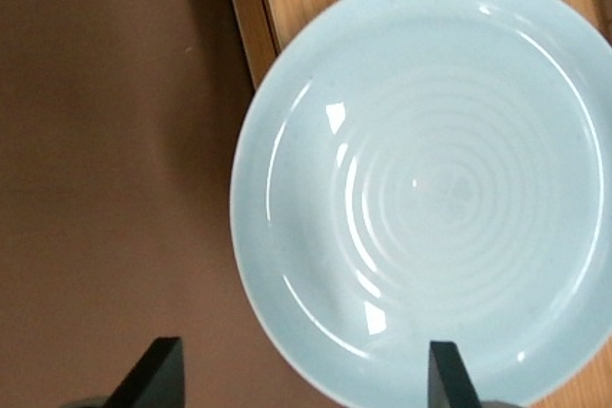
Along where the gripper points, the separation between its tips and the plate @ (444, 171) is 3.2 inches.
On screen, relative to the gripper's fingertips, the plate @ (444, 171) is higher.
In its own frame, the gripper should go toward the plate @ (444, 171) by 2.1 inches to the right and 1.8 inches up.
